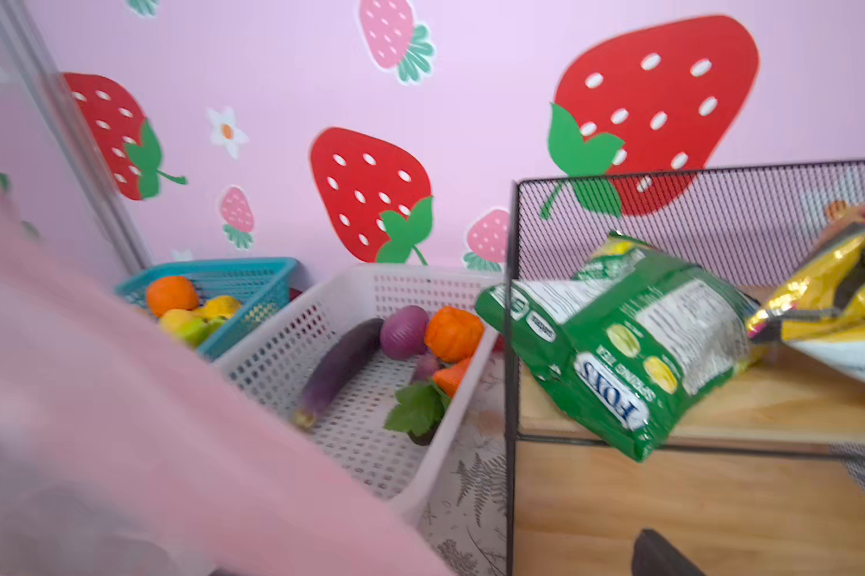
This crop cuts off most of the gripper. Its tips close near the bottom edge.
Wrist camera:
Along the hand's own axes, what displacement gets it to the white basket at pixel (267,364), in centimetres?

left 20.7, then down 13.7, then forward 31.6

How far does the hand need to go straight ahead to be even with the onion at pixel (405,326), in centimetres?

38.9

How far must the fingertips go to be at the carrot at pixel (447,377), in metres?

0.304

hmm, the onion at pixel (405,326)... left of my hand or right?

left

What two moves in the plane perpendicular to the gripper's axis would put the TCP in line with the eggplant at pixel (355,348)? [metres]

left 0.124, then down 0.154

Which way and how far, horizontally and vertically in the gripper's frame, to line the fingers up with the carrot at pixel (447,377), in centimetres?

left 0.3, then down 12.8

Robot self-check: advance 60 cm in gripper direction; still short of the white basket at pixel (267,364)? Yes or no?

no

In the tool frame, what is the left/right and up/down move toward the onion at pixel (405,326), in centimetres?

left 5.8, then down 12.7

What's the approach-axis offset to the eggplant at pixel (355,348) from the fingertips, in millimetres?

384

